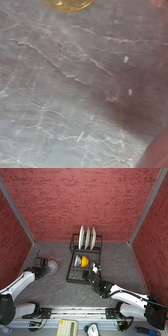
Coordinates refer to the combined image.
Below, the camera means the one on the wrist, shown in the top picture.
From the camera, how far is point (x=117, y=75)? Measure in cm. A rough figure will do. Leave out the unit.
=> 18
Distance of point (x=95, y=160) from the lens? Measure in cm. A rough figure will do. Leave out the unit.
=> 18
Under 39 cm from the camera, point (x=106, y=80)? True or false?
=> true
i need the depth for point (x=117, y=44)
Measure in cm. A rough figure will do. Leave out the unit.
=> 18
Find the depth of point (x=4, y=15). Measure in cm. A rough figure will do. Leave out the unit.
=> 19
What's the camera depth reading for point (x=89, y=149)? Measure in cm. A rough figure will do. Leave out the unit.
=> 18
